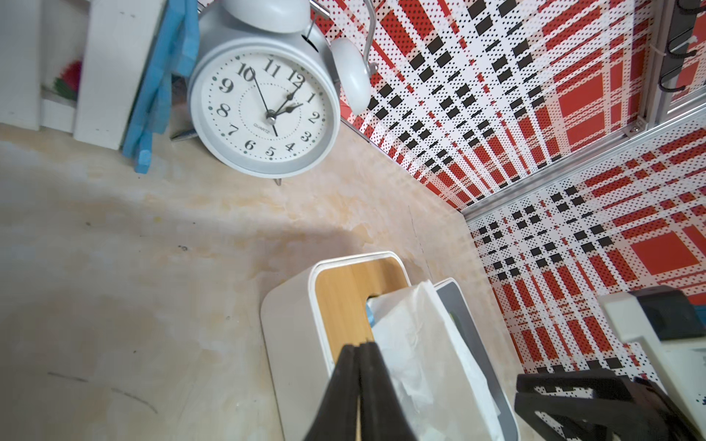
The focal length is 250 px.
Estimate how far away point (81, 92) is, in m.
0.123
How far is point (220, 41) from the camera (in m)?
0.141
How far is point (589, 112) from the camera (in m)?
0.550
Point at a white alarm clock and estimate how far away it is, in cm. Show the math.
Position in the image: (270, 74)
Edges: (188, 89), (370, 89)
Size in pixels = 370 - 188 = 182 px
Physical size ≈ 11.8 cm
Depth = focal length * physical size / size in pixels = 250 * 11.8 / 182 = 16.2 cm
